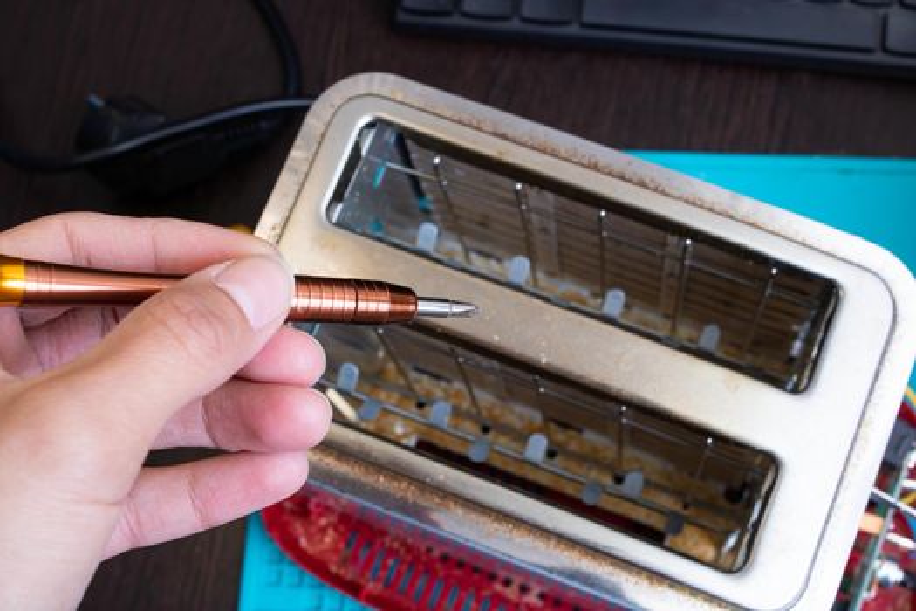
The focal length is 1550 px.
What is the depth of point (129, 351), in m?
0.302
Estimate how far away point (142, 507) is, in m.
0.369
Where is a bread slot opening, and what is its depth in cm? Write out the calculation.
Pixel: (550, 440)
Edges: (316, 336), (759, 517)
Apparent size = sqrt((759 - 316)**2 + (517 - 336)**2) = 479 px
True size ~ 13.2 cm
Distance = focal length * true size / apparent size = 1550 * 13.2 / 479 = 42.7 cm
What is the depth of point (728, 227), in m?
0.366
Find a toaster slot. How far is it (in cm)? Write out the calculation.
Pixel: (587, 254)
Edges: (346, 166), (820, 337)
Apparent size = sqrt((820 - 346)**2 + (337 - 166)**2) = 504 px
True size ~ 13.3 cm
Distance = focal length * true size / apparent size = 1550 * 13.3 / 504 = 40.9 cm
